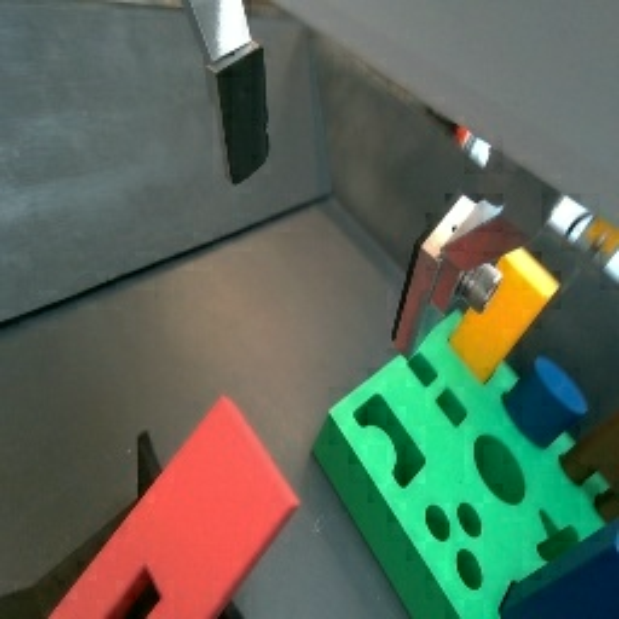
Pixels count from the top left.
> Looking at this photo, what's the depth of pixel (66,310)?
35.3 cm.
> Compute the depth of pixel (68,107) in camera coordinates.
36.1 cm.
> Can you tell if pixel (233,344) is closer to the camera than pixel (22,390)?
No.
> Depth of pixel (252,105) from the viewer?
14.8 cm.
> Find the depth of pixel (542,339).
46.5 cm.
> Find the distance between pixel (252,105) and pixel (233,344).
26.6 cm.
> Give me the range from the camera to pixel (431,356).
40.0 cm.
> Based on this photo, what's the distance between pixel (542,339) and pixel (431,356)?
17.4 cm.
